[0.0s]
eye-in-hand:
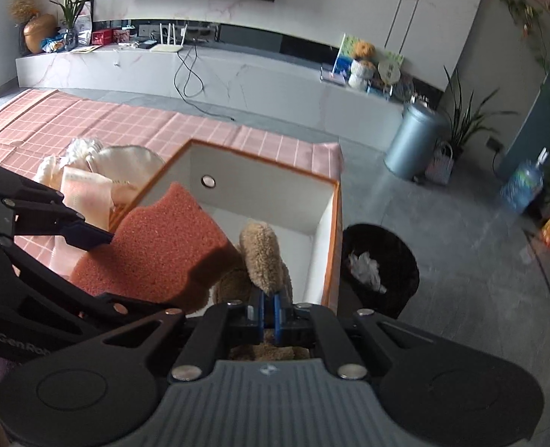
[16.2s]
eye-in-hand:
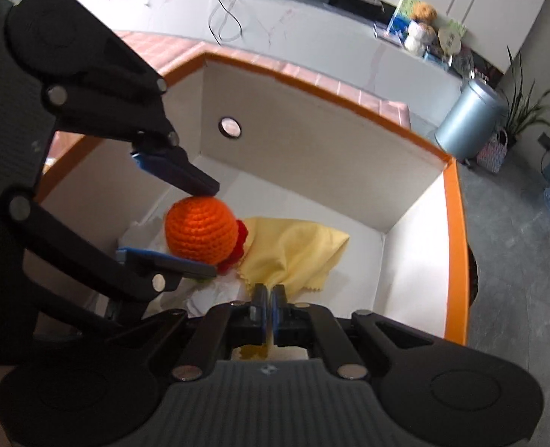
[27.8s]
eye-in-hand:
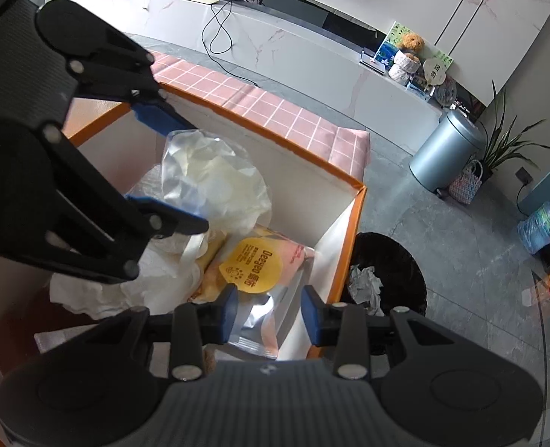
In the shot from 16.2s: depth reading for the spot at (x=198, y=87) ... 21 centimetres.
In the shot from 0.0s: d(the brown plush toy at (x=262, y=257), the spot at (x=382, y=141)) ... 170 centimetres.
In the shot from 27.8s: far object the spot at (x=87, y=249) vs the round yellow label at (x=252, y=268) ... The round yellow label at (x=252, y=268).
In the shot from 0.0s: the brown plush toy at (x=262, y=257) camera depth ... 14 centimetres.
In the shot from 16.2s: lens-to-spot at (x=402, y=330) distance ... 7 centimetres.
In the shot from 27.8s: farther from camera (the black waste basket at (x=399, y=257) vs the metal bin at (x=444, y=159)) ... The metal bin.
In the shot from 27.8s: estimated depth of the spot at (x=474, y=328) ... 90 centimetres.
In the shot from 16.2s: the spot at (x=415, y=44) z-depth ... 112 centimetres.
